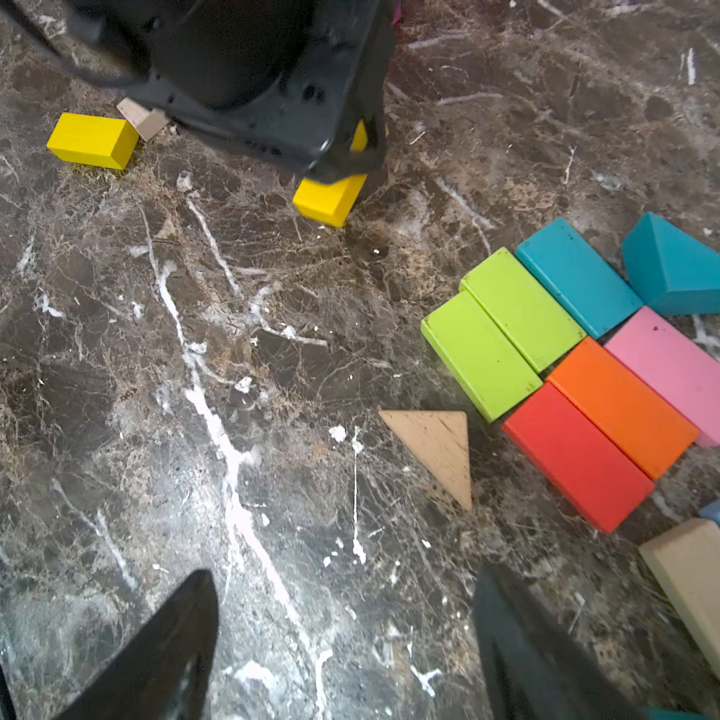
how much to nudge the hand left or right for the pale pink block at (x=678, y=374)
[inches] right by 6.0
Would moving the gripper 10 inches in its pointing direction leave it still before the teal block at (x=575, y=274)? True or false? false
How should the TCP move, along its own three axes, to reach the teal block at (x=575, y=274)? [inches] right by 4.5, up by 1.2 and forward by 5.6
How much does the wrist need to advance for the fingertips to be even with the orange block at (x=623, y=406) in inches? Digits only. 3.8
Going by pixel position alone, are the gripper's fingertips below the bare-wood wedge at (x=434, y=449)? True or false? true
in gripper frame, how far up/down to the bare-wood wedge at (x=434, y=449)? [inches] down by 1.1
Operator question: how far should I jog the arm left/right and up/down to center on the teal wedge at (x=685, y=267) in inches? right by 6.0 and up by 1.6
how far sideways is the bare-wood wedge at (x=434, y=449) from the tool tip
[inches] right by 1.5
